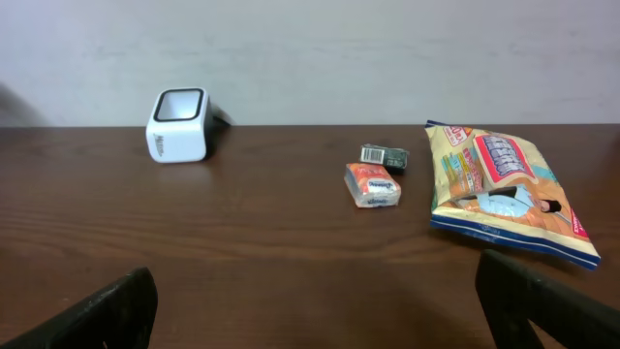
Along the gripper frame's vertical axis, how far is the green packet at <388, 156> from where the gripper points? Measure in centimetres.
Down 9.1 centimetres.
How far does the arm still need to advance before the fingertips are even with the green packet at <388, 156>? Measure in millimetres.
Approximately 340 millimetres.
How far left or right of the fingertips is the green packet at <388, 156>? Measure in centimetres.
Right 11.2 centimetres.
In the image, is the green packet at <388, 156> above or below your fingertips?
Above.
